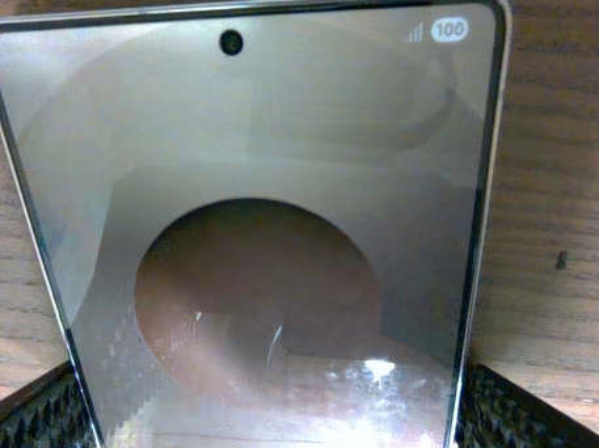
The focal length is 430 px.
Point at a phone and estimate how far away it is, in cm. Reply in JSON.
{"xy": [249, 142], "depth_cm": 7.0}
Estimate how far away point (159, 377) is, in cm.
9.0
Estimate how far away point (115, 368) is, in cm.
9.0
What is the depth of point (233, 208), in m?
0.075
